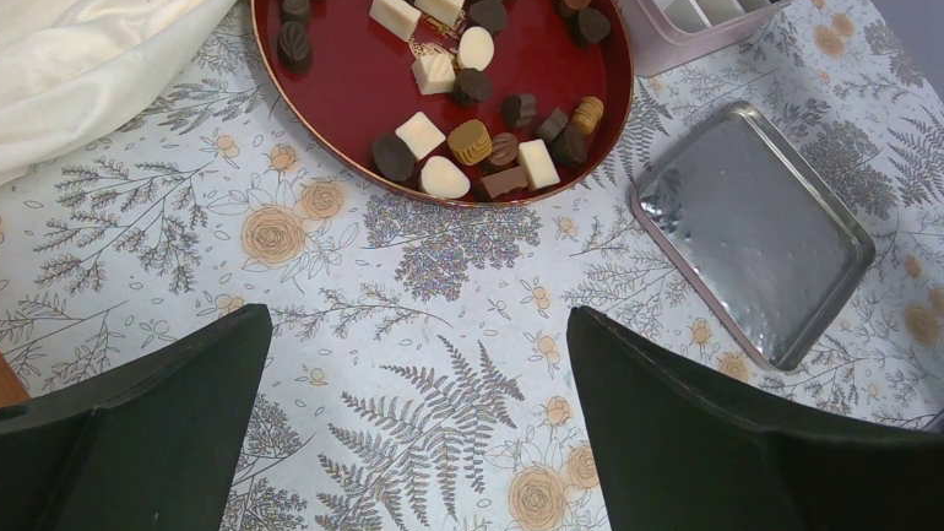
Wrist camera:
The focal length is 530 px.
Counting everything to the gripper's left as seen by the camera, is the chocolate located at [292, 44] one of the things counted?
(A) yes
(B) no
(A) yes
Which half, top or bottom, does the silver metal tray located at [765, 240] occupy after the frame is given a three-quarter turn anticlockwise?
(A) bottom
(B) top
(A) bottom
